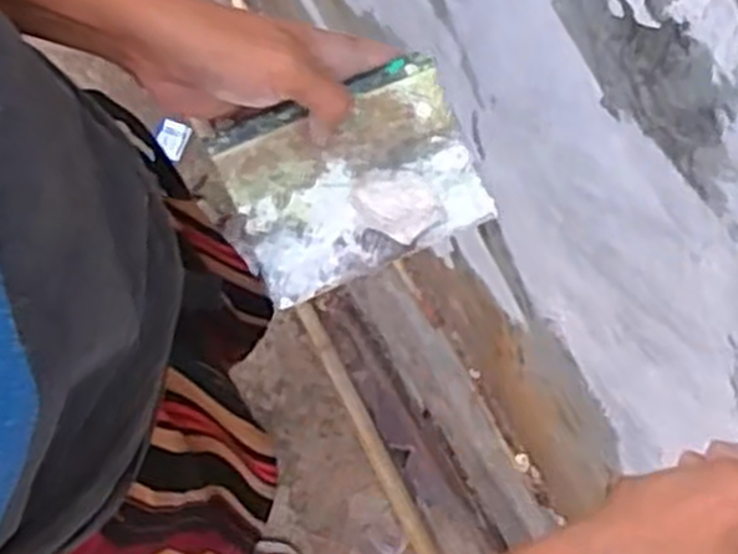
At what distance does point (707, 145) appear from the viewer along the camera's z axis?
1.554ft

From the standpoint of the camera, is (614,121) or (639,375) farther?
(639,375)

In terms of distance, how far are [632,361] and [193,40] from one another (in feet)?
1.487

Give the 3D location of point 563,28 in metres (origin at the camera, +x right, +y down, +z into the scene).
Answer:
(0.112, -0.143, 0.562)

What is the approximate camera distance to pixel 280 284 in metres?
0.476

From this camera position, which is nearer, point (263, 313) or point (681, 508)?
point (681, 508)

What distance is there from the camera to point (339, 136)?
0.480 metres

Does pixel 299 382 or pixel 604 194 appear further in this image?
pixel 299 382

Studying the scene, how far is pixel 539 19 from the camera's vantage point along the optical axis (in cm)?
58.4

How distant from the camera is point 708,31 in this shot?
0.427 m

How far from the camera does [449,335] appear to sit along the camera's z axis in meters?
1.369

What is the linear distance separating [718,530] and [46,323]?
217 mm

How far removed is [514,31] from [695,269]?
0.632 feet

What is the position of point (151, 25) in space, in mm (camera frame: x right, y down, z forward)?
(-94, -108, 424)

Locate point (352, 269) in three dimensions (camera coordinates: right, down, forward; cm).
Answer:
(-0.8, -0.4, 48.2)

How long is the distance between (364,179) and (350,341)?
913mm

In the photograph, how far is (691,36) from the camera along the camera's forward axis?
44.2 cm

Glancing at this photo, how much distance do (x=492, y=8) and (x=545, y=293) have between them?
300 mm

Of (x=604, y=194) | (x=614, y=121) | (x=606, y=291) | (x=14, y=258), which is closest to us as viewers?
(x=14, y=258)

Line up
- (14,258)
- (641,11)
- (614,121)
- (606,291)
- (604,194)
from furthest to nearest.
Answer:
(606,291) > (604,194) > (614,121) > (641,11) > (14,258)

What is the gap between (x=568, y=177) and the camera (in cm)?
66.3

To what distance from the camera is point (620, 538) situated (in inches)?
12.10

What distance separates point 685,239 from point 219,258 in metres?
0.642
